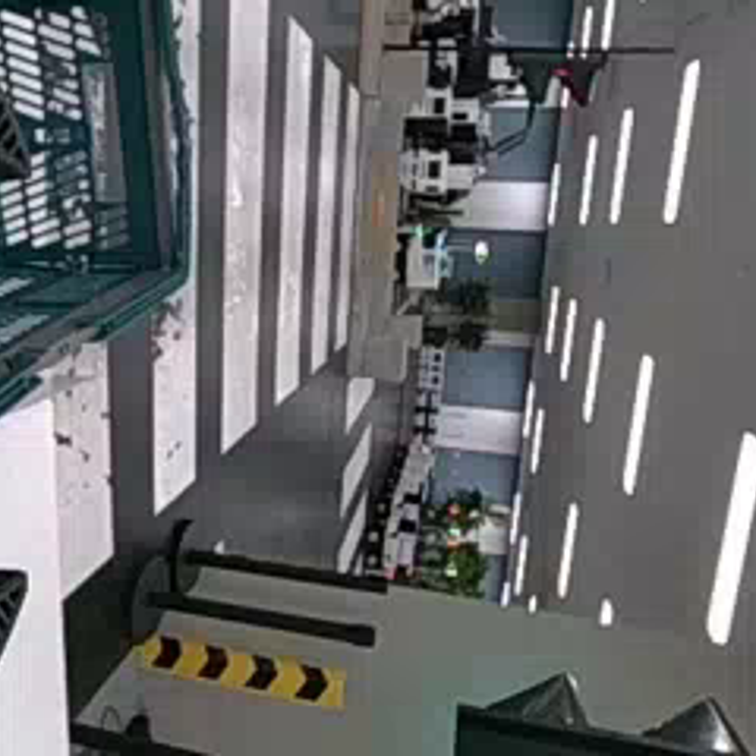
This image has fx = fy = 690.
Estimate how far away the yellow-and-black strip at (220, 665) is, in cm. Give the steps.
Actual size ≈ 77.7 cm
Edge pixels: (142, 649), (343, 692)
Size in the image = sqrt((343 - 142)^2 + (692 - 649)^2) = 206 px
Distance = focal length * actual size / size in the image = 690 * 77.7 / 206 = 260.3 cm
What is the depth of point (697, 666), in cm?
261.9
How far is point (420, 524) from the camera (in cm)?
1028.8
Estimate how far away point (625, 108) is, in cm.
784.0
